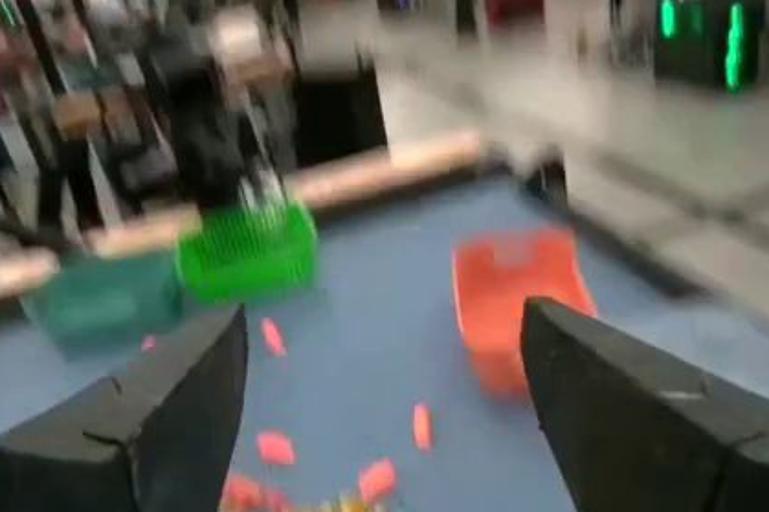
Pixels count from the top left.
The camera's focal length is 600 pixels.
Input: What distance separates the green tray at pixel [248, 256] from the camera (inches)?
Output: 27.2 inches, roughly.
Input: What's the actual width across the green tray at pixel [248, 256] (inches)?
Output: I'd say 6.0 inches.
